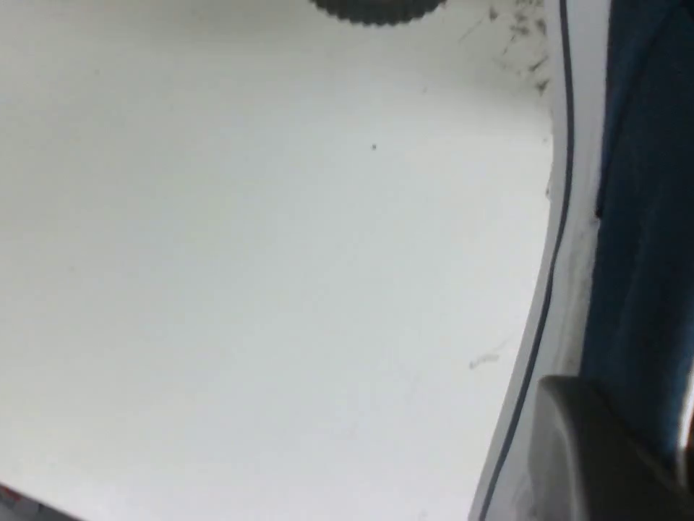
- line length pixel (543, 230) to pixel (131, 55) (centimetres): 26.7
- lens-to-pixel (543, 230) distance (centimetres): 36.9
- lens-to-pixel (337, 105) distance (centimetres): 38.4
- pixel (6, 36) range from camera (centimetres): 41.3
